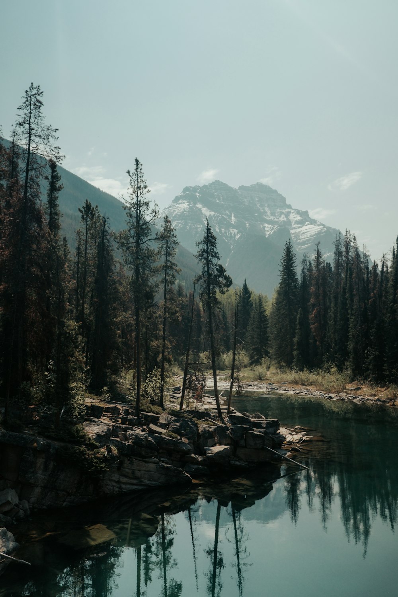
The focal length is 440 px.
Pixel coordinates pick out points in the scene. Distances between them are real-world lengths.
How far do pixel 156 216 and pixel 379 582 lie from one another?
22035 millimetres

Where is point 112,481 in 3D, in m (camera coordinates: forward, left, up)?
(22.11, 4.32, -9.14)

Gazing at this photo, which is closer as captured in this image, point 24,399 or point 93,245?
point 24,399

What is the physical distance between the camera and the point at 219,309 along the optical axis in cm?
3525

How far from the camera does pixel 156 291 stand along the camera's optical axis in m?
33.8

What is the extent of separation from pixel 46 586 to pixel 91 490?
21.5 ft

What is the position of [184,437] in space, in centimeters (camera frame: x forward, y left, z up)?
(2684, 88, -840)

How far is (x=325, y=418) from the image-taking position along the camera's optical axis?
41.9m

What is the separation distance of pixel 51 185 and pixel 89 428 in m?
23.2

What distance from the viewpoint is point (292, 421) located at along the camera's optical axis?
40312mm

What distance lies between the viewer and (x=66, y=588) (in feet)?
49.9

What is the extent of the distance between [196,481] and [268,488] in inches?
157

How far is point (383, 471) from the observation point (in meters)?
26.2

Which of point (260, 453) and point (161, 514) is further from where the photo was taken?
point (260, 453)

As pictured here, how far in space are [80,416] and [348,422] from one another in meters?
25.9

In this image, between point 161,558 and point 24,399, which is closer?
point 161,558

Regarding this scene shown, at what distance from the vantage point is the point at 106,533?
18.5 m

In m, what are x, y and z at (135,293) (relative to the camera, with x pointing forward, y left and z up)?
(28.55, 4.11, 0.32)

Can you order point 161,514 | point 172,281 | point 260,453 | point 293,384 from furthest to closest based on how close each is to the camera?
point 293,384, point 172,281, point 260,453, point 161,514

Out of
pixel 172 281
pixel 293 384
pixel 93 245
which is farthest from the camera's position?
pixel 293 384

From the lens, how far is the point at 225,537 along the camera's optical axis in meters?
20.0

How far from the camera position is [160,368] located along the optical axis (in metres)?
36.2

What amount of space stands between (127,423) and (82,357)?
4.74 m
